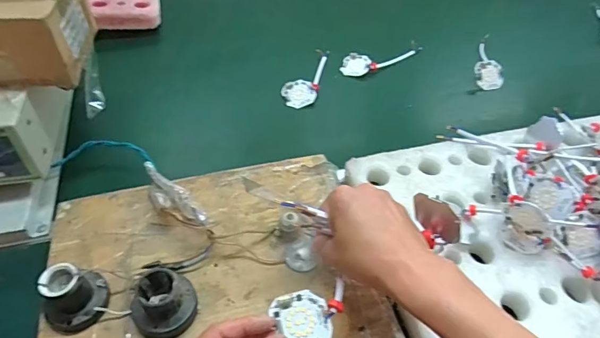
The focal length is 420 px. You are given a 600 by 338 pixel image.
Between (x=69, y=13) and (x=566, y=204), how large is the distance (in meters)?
0.578

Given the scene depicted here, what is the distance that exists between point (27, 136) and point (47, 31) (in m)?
0.114

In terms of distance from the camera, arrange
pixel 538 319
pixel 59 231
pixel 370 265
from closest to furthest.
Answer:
pixel 370 265, pixel 538 319, pixel 59 231

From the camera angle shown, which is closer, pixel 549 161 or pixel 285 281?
pixel 285 281

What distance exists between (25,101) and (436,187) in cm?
46.8

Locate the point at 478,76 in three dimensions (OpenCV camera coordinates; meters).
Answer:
(0.301, -0.155, 0.707)

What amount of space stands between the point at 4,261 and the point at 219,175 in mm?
243

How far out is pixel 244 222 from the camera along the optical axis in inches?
18.68

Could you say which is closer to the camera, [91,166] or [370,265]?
[370,265]

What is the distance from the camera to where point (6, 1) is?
428 millimetres

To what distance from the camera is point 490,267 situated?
1.429ft

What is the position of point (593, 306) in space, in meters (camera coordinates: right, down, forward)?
(0.285, 0.133, 0.406)

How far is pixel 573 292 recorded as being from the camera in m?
0.434

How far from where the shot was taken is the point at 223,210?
48.6cm

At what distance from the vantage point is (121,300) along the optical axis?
1.374 ft

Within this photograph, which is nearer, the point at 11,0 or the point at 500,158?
the point at 11,0

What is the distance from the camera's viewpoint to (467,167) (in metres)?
0.519

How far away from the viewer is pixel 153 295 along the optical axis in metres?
0.399

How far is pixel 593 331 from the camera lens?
0.391 metres

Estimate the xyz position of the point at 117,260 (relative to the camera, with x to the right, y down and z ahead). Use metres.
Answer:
(-0.190, 0.096, 0.437)

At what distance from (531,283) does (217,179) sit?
0.363m

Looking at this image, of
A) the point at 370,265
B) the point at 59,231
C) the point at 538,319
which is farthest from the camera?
the point at 59,231

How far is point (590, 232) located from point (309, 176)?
0.309m
